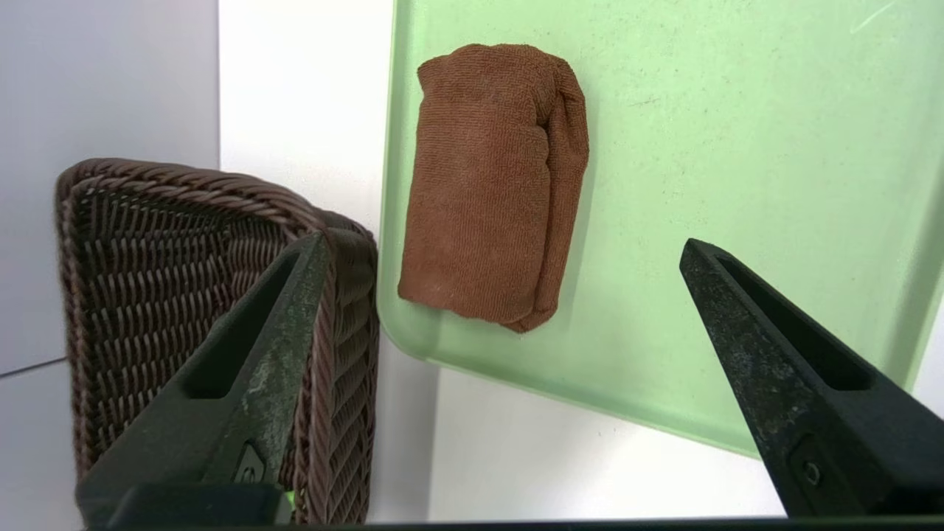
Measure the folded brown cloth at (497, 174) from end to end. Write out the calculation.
True span: about 12.6 cm
Edges: (484, 320), (509, 44)
Span in the image = sqrt((509 - 484)^2 + (320 - 44)^2) = 277 px
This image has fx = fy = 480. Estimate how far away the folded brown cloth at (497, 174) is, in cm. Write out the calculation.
Distance = focal length * true span / span in the image = 480 * 12.6 / 277 = 21.8 cm
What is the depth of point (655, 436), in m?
0.25
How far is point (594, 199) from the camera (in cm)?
24.8
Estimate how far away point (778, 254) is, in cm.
21.6
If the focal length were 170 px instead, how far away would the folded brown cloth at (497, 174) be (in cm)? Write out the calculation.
Distance = focal length * true span / span in the image = 170 * 12.6 / 277 = 7.7 cm
